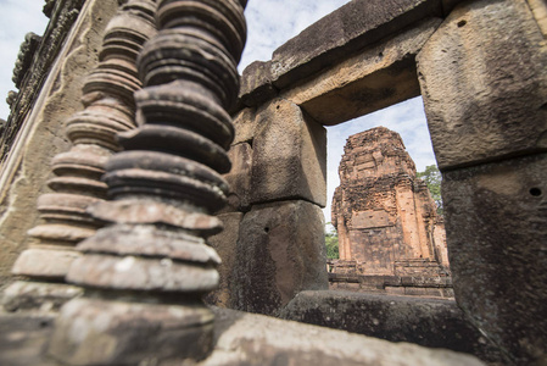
From the look of it, the spot at (495, 107) is 1.31 m from the camera.
The stone pillar located at (278, 206) sits 1.88 m from the camera.
Measured from the camera, the weathered stone block located at (364, 79) is 1.79 m away.
Measured from the camera, the farther of the spot at (35, 188) and the spot at (202, 4) is the spot at (35, 188).
The weathered stone block located at (364, 79) and the stone pillar located at (278, 206) are 0.93 m apart.
The spot at (236, 272) is at a depth of 1.90 m.
